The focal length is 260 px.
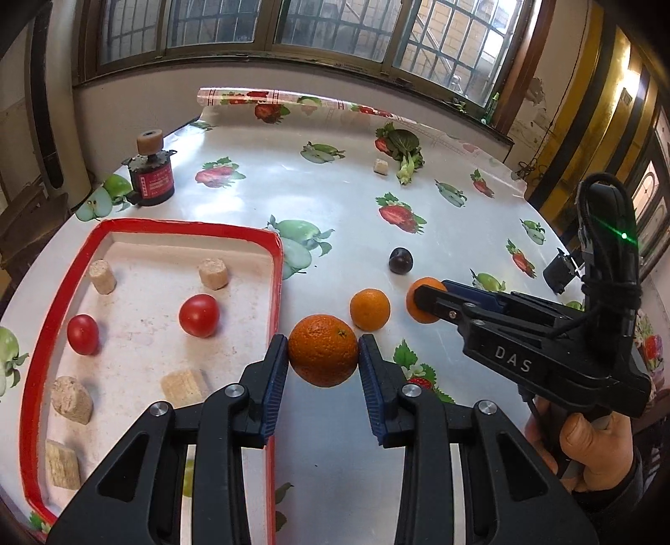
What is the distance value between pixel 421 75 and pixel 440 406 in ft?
5.04

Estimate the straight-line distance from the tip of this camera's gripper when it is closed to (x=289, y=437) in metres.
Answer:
0.08

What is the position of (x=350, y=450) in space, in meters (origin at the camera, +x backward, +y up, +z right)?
(-0.154, -0.125, 0.021)

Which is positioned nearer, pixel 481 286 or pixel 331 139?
pixel 481 286

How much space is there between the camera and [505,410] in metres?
0.19

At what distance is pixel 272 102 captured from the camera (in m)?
0.39

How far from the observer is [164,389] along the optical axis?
134 millimetres

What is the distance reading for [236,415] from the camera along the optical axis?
7.1 cm

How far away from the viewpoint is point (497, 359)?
0.311 ft

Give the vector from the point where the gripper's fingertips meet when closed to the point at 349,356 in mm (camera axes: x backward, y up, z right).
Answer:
(20, -1, 12)

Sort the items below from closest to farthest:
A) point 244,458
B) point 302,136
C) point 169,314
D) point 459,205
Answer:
1. point 244,458
2. point 169,314
3. point 459,205
4. point 302,136

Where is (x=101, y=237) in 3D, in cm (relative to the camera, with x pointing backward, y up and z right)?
(-19.8, 4.0, -23.3)

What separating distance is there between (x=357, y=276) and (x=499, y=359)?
17.5 centimetres

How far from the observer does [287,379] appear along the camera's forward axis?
181 mm

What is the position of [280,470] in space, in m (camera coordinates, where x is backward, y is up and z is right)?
(-0.135, -0.131, -0.028)

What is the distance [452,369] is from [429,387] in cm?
3.5

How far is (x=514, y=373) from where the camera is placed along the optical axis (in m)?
0.09

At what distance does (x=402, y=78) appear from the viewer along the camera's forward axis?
0.95 meters

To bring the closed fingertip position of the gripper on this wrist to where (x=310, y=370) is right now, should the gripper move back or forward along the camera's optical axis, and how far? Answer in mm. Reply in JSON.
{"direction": "back", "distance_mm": 21}

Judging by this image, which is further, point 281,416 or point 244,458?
point 281,416

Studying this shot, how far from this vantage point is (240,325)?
19.9 centimetres

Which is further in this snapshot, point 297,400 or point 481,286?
point 481,286

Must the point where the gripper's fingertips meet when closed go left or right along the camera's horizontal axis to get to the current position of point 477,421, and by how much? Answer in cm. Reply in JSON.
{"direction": "right", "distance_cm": 4.8}

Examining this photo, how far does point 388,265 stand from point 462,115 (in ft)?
3.94

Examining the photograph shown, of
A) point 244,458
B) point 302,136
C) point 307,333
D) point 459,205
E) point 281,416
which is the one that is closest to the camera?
point 307,333

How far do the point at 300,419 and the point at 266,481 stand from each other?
0.180ft

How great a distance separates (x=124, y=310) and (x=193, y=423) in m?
0.17
